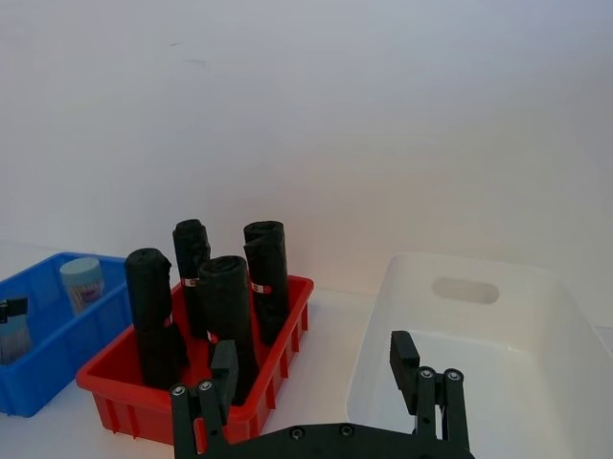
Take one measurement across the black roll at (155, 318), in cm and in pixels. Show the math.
True size: about 3.7 cm
Edge pixels: (133, 322), (170, 316)
Size in the image = sqrt((170 - 133)^2 + (322 - 316)^2) = 37 px
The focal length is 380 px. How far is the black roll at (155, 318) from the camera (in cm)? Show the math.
Distance from the camera = focal length * true size / size in the image = 380 * 3.7 / 37 = 38.0 cm
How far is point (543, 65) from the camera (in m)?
0.431
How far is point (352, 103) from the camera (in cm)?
50.6
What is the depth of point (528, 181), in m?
0.480
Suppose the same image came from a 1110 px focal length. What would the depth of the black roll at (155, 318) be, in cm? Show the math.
Distance from the camera = focal length * true size / size in the image = 1110 * 3.7 / 37 = 111.0 cm
